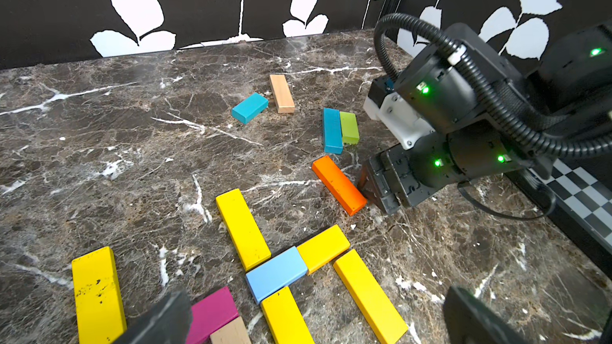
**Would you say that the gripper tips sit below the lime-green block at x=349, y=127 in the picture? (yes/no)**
Yes

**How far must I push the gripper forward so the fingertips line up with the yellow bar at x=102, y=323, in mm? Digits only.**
75

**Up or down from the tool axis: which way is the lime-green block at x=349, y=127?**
down

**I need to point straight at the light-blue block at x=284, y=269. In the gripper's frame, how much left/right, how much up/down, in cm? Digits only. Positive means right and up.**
(-3.0, -14.5)

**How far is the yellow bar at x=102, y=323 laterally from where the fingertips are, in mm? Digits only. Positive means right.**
-179

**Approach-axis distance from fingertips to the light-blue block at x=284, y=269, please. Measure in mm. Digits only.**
135

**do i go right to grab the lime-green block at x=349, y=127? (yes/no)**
Yes

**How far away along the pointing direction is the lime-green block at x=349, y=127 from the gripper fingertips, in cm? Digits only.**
36.1

